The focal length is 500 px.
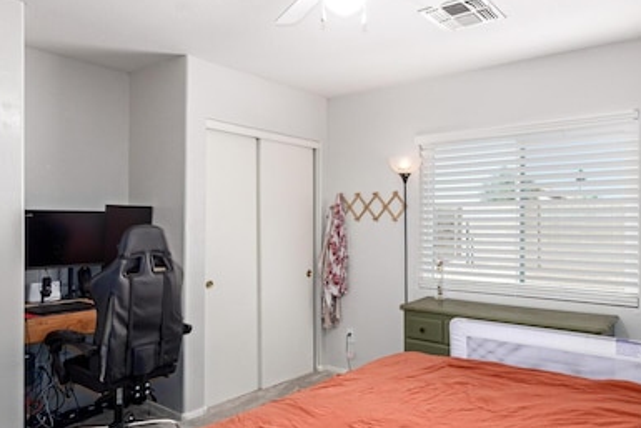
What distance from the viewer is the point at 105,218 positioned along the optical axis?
3.69 m

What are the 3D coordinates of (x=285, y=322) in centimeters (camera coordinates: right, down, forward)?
(-30, 96, 444)

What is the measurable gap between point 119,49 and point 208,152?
904 mm

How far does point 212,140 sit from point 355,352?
7.21ft

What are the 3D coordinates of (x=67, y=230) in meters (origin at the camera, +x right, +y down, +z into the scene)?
(-1.69, 0.12, 3.52)

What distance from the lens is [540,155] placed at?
11.6 ft

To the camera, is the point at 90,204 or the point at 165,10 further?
the point at 90,204

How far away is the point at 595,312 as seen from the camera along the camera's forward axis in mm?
3249

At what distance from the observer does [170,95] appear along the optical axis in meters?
3.82

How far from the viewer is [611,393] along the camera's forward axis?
1.94 m

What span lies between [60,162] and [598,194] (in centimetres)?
381

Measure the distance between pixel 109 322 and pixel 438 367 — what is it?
1759mm

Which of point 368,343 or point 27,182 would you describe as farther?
point 368,343

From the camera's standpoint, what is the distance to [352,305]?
4.53 m

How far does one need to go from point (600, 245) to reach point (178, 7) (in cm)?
302

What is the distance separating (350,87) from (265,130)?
2.80ft

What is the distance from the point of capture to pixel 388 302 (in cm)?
429

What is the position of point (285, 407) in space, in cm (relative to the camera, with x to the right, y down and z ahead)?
(-13, 73, 190)

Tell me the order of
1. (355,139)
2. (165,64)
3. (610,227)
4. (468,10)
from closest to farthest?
1. (468,10)
2. (610,227)
3. (165,64)
4. (355,139)

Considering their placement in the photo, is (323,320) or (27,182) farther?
(323,320)

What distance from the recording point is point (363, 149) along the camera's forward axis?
178 inches

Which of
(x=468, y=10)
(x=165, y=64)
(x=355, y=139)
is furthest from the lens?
(x=355, y=139)

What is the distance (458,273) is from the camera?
393cm
